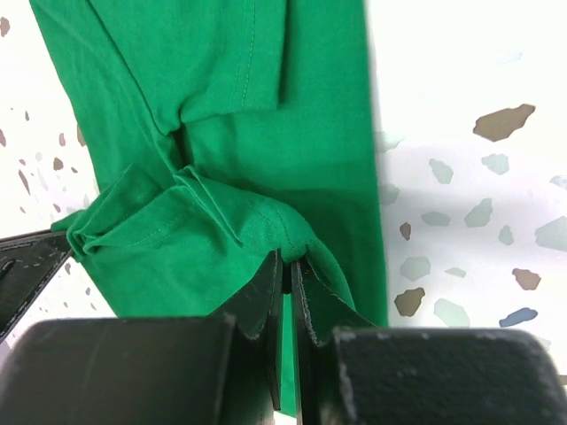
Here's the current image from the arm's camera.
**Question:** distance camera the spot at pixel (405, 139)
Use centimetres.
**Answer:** 14.7 centimetres

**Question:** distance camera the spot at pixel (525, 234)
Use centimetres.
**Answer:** 13.7 centimetres

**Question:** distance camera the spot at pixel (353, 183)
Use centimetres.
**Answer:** 16.2 centimetres

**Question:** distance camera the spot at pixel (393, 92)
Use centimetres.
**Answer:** 14.2 centimetres

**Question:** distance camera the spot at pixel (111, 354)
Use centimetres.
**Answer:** 3.2 centimetres

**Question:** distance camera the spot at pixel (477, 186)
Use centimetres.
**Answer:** 14.0 centimetres

